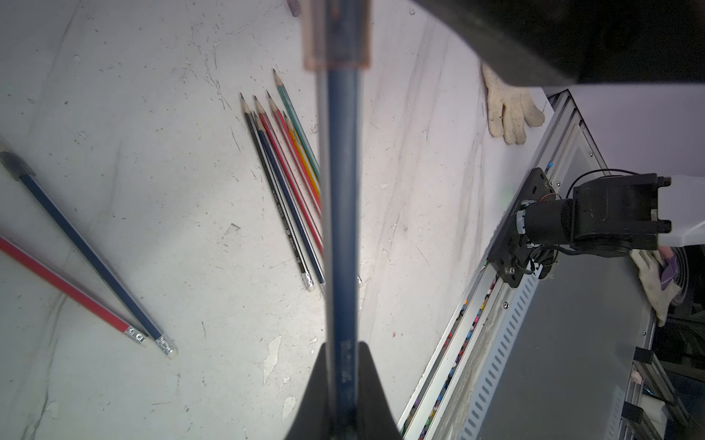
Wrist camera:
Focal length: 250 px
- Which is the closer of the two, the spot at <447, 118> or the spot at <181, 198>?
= spot at <181, 198>
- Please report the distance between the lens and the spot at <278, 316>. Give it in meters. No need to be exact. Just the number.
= 0.23
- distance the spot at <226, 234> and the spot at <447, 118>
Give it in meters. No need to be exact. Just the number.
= 0.32
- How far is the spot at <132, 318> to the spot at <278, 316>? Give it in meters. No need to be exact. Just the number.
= 0.11
